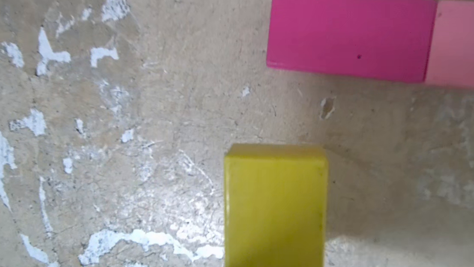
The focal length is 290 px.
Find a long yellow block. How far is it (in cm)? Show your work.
Pixel: (275, 177)
Edges: (224, 263), (322, 263)
Size in pixels = 322 − 224 = 98 px
True size ≈ 2.8 cm
Distance from the camera = focal length × true size / size in pixels = 290 × 2.8 / 98 = 8.3 cm
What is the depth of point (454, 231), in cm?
12.6
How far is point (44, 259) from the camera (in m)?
0.164
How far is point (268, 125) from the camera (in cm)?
13.4
